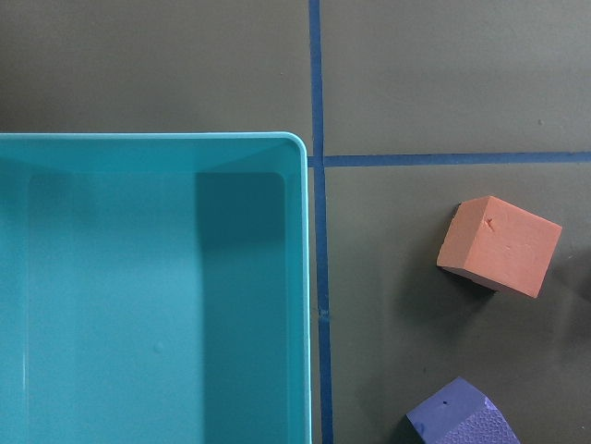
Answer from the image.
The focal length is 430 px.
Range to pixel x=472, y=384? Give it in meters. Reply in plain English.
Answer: From the lens, pixel x=472, y=384 is about 0.388 m away.
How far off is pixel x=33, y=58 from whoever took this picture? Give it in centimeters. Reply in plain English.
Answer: The range from the camera to pixel x=33, y=58 is 37.5 cm.
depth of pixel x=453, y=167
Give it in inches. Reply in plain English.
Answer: From the viewpoint of this photo, pixel x=453, y=167 is 15.5 in away.
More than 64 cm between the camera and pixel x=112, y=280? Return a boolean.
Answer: false
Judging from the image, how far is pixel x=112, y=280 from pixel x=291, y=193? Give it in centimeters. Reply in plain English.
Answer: distance from pixel x=112, y=280 to pixel x=291, y=193 is roughly 17.2 cm
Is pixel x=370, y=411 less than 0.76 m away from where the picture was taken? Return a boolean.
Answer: true
